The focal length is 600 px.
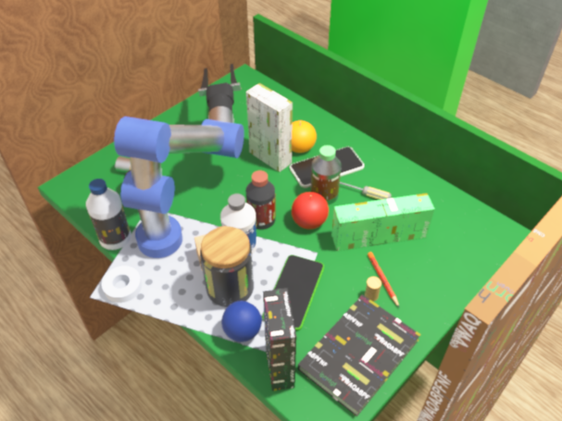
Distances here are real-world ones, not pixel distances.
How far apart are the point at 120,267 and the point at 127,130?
0.276 metres

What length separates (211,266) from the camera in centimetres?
99.2

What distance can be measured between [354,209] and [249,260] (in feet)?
0.769

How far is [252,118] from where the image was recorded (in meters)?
1.256

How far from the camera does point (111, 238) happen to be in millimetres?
1138

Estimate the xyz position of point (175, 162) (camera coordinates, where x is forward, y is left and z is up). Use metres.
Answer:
(1.324, 0.234, 0.107)

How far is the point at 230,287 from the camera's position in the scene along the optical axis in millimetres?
1023

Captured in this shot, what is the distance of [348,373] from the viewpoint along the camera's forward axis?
97.2cm

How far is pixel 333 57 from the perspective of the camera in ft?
4.563

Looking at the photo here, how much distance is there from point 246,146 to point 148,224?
1.154 feet

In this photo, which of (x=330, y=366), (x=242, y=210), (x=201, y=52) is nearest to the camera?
(x=330, y=366)

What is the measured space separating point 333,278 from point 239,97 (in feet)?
1.896

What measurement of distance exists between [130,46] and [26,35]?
258 mm

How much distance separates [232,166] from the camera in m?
1.315

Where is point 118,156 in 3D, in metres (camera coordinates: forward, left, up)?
(1.290, 0.350, 0.116)

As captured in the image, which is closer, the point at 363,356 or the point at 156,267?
the point at 363,356

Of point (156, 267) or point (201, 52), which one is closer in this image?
point (156, 267)

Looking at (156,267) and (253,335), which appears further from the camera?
(156,267)

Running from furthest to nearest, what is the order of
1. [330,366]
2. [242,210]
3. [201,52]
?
[201,52] → [242,210] → [330,366]

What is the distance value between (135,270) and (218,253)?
207 mm

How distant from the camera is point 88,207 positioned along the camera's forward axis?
42.93 inches

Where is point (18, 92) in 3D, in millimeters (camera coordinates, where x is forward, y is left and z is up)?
(1236, 544, 245)

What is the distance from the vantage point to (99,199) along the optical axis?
1.076m
